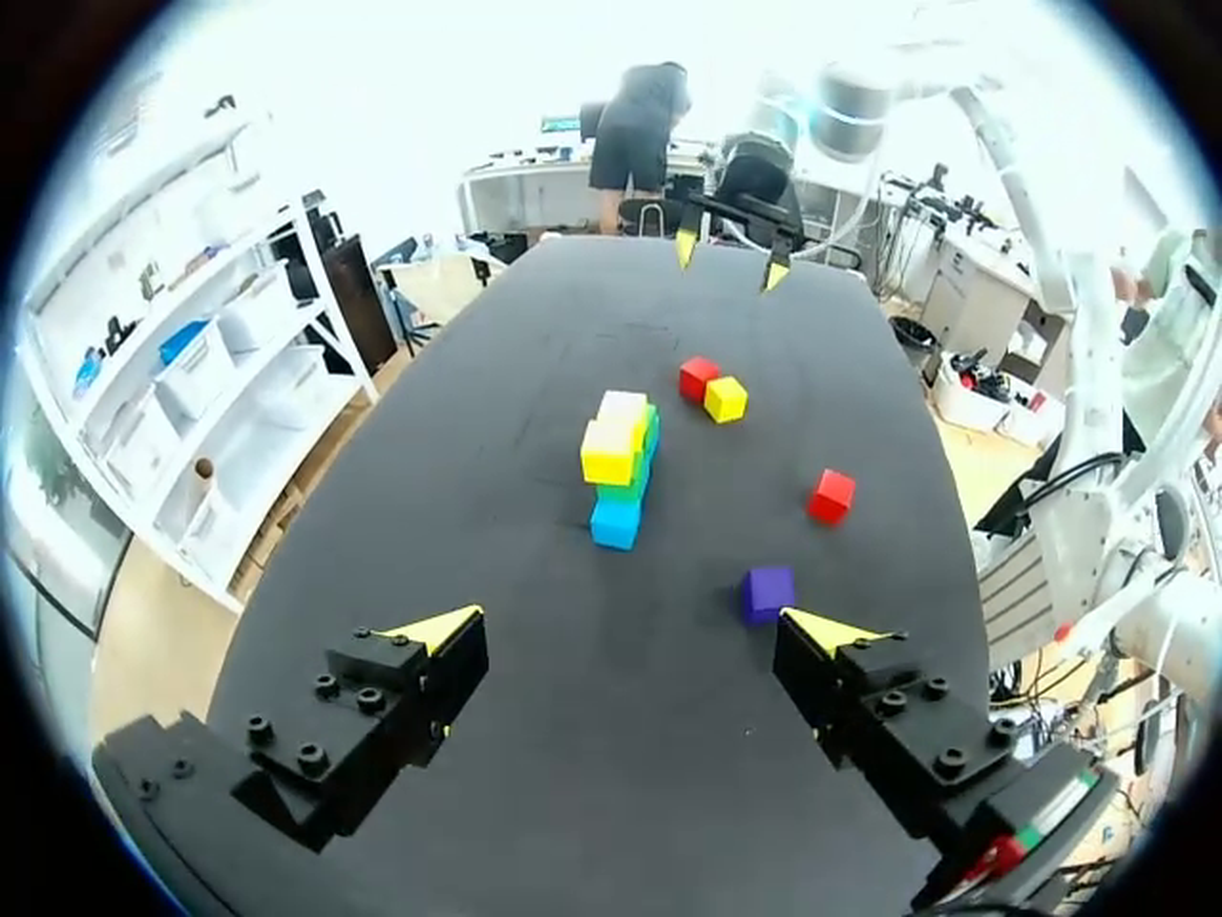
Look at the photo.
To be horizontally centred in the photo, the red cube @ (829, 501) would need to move left.
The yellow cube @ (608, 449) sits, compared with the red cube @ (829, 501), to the left in the photo.
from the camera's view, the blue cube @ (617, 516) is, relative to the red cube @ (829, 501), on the left.
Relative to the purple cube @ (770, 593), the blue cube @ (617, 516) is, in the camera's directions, 10.2 centimetres to the left, 4.8 centimetres up and 4.0 centimetres forward.
